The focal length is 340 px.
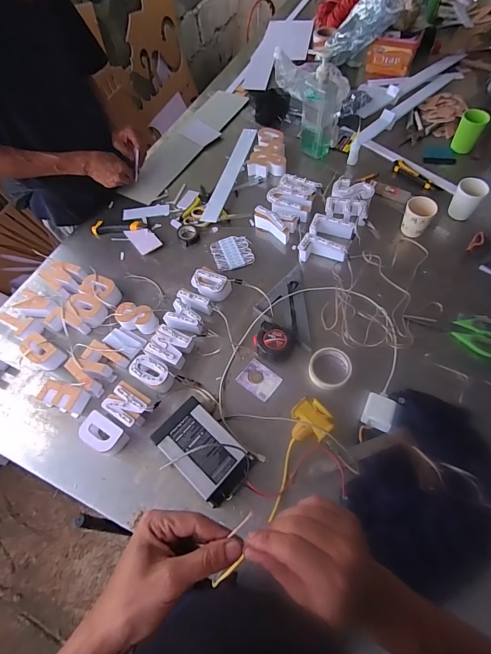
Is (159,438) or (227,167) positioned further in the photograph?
(227,167)

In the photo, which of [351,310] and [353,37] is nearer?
[351,310]

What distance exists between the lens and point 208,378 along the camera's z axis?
0.774 m

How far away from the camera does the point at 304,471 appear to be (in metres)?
0.662

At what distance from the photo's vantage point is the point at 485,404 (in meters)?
0.676

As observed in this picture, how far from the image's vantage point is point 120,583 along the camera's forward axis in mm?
292

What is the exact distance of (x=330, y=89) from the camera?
0.959 m

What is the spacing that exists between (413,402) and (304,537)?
48.8 centimetres

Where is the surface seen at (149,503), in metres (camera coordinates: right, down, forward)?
(-0.177, 0.327, 0.664)

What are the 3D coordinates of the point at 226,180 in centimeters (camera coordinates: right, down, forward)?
(-5.7, -45.4, 105.6)

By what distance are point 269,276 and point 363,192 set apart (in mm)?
365

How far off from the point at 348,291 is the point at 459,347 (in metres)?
0.273

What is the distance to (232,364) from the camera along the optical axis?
0.781 meters

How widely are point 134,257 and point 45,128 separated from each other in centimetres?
38.1

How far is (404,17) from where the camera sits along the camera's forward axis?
1.190 meters

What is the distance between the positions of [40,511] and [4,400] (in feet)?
2.851

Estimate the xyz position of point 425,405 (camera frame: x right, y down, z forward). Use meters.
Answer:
(0.361, 0.157, 0.675)

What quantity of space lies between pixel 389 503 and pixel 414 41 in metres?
1.581

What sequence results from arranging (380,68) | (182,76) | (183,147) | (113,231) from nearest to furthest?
1. (113,231)
2. (183,147)
3. (380,68)
4. (182,76)

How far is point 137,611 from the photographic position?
0.910ft

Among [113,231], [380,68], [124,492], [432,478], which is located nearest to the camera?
[432,478]

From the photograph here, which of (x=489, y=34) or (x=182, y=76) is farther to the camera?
(x=182, y=76)

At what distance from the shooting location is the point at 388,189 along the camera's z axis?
3.195 ft
